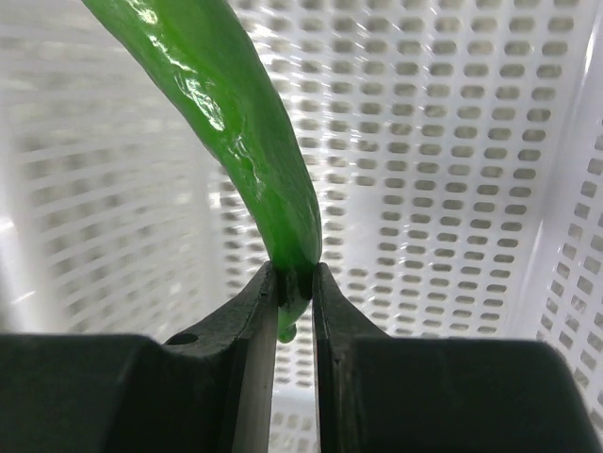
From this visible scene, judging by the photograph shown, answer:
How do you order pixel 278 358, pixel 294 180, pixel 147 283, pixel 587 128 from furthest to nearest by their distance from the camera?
pixel 278 358 > pixel 147 283 > pixel 587 128 > pixel 294 180

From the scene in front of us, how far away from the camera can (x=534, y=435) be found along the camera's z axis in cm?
2.9

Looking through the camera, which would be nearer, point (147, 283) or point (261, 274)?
point (261, 274)

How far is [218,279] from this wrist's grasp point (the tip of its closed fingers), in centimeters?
11.1

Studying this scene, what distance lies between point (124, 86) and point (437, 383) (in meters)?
0.180

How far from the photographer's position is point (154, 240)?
197 mm

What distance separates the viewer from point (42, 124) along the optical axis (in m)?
0.136

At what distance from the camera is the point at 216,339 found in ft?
0.240

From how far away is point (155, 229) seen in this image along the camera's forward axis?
0.196 meters

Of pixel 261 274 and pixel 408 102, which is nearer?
pixel 261 274

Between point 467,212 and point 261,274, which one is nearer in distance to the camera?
point 261,274

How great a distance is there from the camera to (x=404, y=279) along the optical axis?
220mm

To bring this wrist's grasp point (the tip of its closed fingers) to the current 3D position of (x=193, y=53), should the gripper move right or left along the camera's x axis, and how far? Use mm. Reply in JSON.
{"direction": "left", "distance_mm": 23}

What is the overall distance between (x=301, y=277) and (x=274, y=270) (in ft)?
0.034

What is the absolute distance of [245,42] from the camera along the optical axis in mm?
97

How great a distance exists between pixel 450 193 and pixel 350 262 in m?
0.069

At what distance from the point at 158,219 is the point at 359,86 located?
0.125 metres

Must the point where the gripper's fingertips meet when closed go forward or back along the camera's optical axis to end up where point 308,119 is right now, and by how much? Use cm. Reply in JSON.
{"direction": "forward", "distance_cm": 4.7}

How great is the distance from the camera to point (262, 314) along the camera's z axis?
0.091m

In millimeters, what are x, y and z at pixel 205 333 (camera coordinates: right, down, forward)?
(-21, 23, 77)

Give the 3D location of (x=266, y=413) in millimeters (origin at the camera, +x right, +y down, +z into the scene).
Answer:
(-11, 49, 96)

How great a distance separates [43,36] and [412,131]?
16.0 cm

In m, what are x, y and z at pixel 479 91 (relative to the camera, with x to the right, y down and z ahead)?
(0.082, -0.064, 0.176)

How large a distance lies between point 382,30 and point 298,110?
0.183 ft

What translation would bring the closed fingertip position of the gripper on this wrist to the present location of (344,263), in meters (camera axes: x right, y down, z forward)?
(0.027, 0.005, 0.074)

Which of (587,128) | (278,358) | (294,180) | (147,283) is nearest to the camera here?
(294,180)

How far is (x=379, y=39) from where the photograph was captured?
177mm
